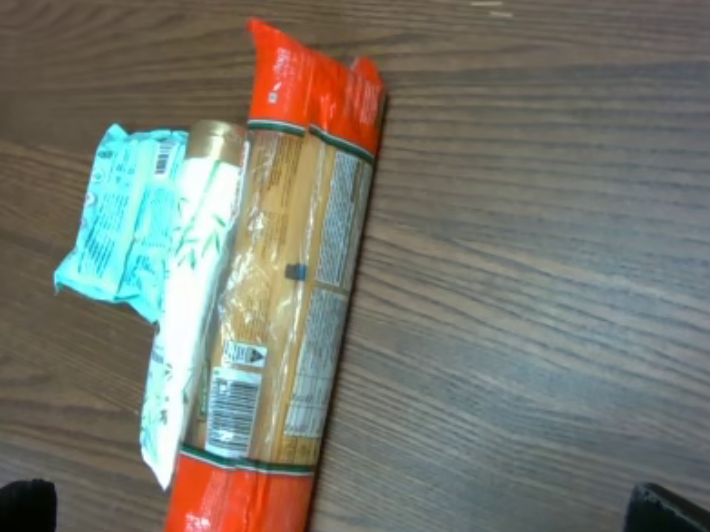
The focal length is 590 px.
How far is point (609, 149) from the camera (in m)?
0.31
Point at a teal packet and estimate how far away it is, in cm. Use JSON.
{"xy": [111, 267], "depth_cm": 38.1}
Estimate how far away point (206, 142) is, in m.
0.36
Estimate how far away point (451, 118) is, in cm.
34.7
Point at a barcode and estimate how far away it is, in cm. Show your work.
Location: (233, 402)
Endpoints: (221, 454), (238, 370)
Span in pixels = √((238 − 221)² + (454 − 370)²) = 86 px
True span ≈ 4.3 cm
Distance = focal length × true span ÷ span in pixels = 590 × 4.3 ÷ 86 = 29.5 cm
